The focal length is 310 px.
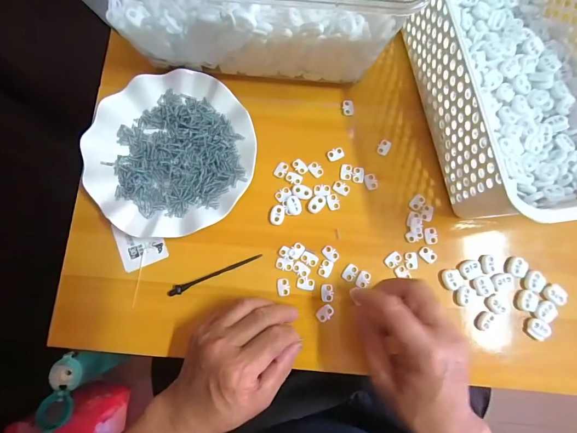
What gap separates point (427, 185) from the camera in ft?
1.176

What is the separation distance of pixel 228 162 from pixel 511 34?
34.6cm

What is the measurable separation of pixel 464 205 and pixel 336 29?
0.220m

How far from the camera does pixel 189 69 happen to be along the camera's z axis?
0.363m

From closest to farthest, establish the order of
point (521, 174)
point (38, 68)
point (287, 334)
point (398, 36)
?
1. point (287, 334)
2. point (521, 174)
3. point (398, 36)
4. point (38, 68)

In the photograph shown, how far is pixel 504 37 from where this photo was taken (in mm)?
348

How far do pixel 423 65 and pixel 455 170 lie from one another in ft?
0.398

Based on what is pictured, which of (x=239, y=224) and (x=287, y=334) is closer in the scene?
(x=287, y=334)

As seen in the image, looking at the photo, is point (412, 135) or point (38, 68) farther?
point (38, 68)

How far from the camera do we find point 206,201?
0.343 m

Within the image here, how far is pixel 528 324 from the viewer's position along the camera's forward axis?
330 millimetres

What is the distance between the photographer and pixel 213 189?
343 mm

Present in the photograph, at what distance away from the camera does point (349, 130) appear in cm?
37.0

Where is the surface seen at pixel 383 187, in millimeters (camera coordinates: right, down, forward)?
(108, -33, 358)

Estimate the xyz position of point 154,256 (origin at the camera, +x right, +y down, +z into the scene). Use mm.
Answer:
(-148, 44, 347)

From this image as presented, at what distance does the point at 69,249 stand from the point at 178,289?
13.2cm

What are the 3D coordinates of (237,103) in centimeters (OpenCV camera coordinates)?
(-5.7, -12.6, 35.2)

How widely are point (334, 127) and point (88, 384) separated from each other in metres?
0.879

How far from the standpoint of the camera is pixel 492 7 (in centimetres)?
36.5

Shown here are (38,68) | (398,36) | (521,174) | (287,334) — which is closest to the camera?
(287,334)

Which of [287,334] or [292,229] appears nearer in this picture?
[287,334]

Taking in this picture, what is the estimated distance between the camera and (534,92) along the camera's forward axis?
0.337 metres
